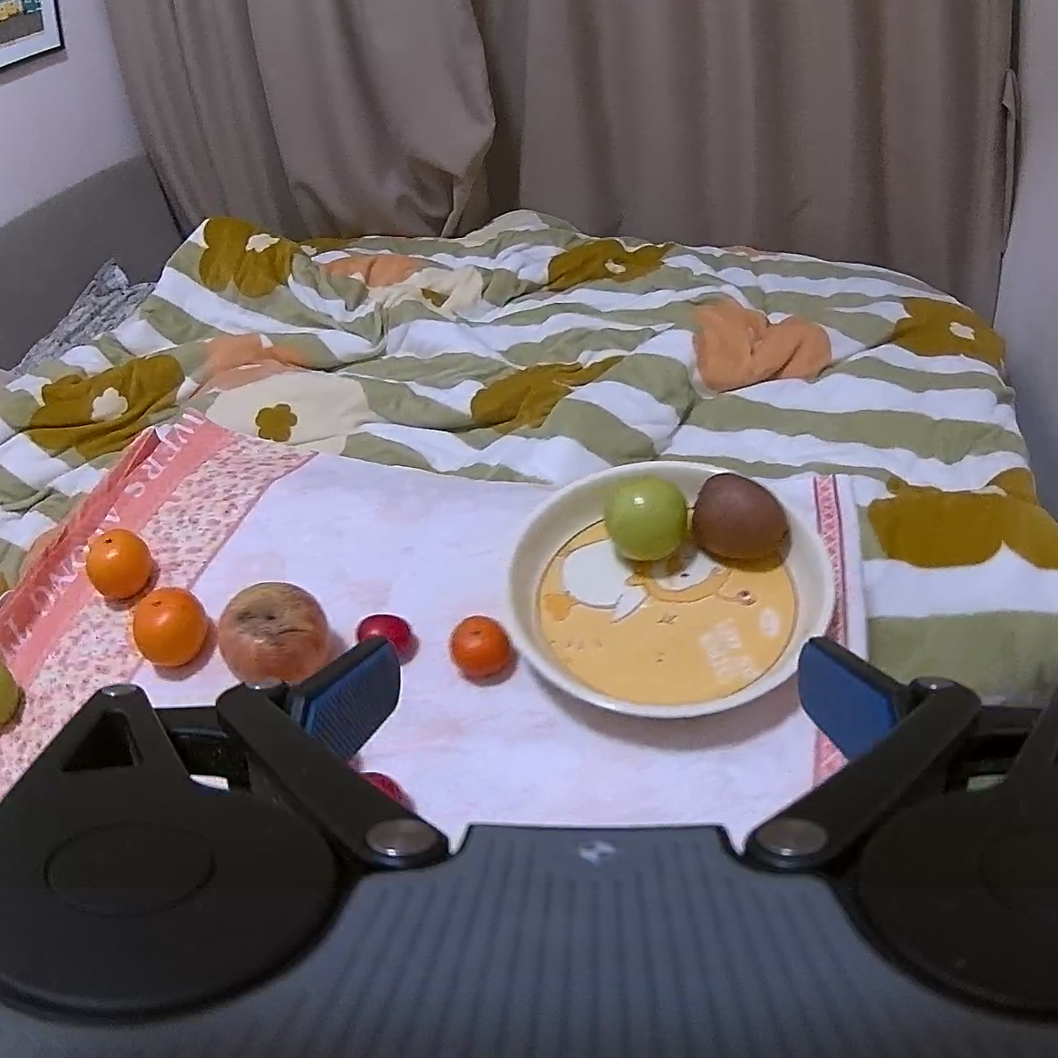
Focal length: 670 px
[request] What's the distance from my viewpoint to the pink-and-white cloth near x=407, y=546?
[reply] Roughly 0.467 m
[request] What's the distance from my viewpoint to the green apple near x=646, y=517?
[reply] Roughly 0.411 m
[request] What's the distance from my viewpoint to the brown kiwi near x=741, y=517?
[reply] Roughly 0.413 m
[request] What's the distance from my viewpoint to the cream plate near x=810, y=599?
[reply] Roughly 0.384 m
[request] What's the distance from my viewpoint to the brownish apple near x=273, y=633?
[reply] Roughly 0.342 m
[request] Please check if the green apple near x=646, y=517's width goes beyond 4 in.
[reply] No
